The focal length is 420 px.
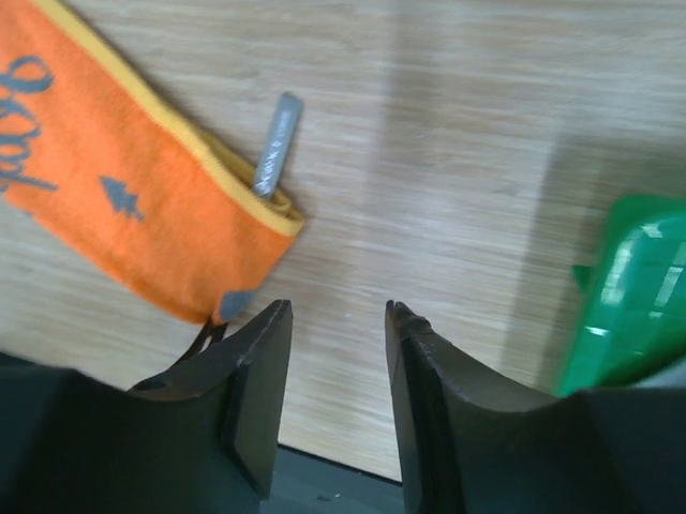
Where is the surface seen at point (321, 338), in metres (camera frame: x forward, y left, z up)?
(0.287, 0.016, -0.056)

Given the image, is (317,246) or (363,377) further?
(363,377)

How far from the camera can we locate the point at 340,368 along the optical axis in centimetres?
29.4

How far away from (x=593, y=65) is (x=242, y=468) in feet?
0.650

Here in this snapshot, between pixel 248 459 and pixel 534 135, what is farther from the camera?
pixel 534 135

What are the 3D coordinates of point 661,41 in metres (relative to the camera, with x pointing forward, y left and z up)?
(0.165, -0.126, 0.086)

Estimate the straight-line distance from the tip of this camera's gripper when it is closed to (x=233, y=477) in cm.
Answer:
8.2

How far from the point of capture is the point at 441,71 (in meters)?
0.193

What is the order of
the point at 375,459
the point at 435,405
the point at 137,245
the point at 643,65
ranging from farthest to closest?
the point at 375,459 > the point at 137,245 > the point at 643,65 > the point at 435,405

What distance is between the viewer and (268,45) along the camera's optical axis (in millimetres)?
210

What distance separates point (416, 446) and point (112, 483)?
0.057m

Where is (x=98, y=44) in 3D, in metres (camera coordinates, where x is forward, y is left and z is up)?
(0.232, 0.138, 0.119)

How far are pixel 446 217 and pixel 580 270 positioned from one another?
0.237ft

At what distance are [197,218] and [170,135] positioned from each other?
5.0 centimetres

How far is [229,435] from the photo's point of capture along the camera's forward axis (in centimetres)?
6.7

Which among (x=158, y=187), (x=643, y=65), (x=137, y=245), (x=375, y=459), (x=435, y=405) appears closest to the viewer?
(x=435, y=405)

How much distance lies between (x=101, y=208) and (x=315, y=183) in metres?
0.149

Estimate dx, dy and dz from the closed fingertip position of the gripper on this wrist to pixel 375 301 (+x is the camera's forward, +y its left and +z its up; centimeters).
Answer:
(11.1, -2.2, -1.0)

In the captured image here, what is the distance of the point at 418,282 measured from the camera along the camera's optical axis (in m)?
0.246

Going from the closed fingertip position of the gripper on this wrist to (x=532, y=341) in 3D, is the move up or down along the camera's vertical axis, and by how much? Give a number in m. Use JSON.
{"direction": "down", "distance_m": 0.031}

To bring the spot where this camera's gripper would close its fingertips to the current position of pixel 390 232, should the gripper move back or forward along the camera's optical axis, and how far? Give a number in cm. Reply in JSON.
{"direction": "forward", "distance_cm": 8.7}

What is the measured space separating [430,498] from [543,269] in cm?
17.1

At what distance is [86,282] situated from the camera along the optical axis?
333mm

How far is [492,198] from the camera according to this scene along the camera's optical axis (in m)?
0.212

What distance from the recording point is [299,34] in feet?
0.669

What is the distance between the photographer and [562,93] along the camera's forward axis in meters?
0.183

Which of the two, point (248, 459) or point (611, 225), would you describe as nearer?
point (248, 459)
